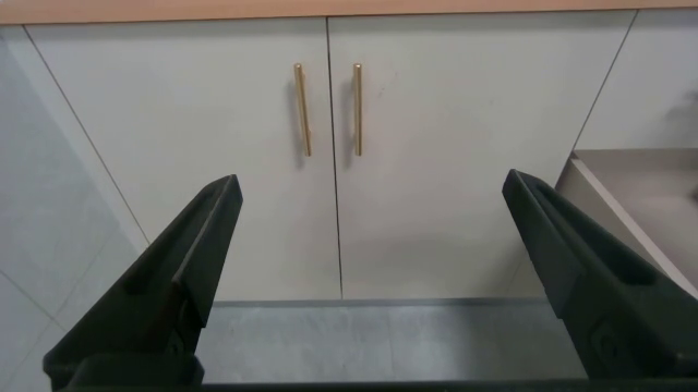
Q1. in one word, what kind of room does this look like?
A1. kitchen

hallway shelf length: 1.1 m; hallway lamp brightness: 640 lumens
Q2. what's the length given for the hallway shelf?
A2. the hallway shelf is listed as 1.1 m long.

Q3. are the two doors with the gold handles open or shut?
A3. they're both shut.

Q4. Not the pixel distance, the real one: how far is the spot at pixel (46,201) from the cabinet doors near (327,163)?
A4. About 43.1 centimeters.

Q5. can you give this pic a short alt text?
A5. robot gripper facing pale cabinets with gold handles

